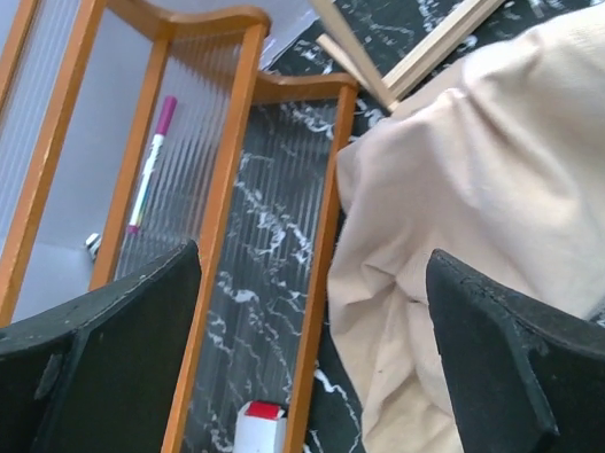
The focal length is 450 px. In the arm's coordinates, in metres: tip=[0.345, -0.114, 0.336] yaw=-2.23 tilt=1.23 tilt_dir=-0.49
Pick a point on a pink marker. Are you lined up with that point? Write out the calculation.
Pink marker: at (169, 104)
Where the gripper would land, going straight down: (456, 320)
Offset right in the picture ≈ -0.238 m
Offset up in the picture ≈ 0.205 m
Picture right, in the arm's axes = (cos(yaw), sin(yaw)) = (cos(-2.23), sin(-2.23)) = (-0.612, -0.790)
Picture up, in the arm's axes = (-sin(yaw), cos(yaw)) = (0.790, -0.612)
Move = offset right × picture right + offset up × picture up = -0.238 × (-0.612, -0.790) + 0.205 × (0.790, -0.612) = (0.308, 0.063) m
Target = tip + move = (0.345, -0.114) + (0.308, 0.063) = (0.653, -0.051) m
Length of the move = √(0.308² + 0.063²) = 0.314 m
Lined up (within 0.02 m)? 0.314 ≥ 0.02, so no
